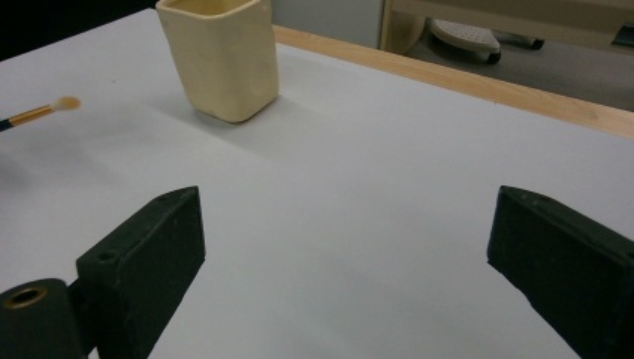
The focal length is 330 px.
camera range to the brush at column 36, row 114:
25.8 centimetres
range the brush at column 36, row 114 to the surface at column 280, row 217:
21.3 centimetres
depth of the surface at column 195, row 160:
29.8 centimetres
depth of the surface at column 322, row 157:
29.7 centimetres
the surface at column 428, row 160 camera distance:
29.2 centimetres
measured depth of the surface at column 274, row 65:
32.8 centimetres
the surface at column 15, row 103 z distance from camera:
37.3 centimetres
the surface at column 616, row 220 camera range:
24.2 centimetres
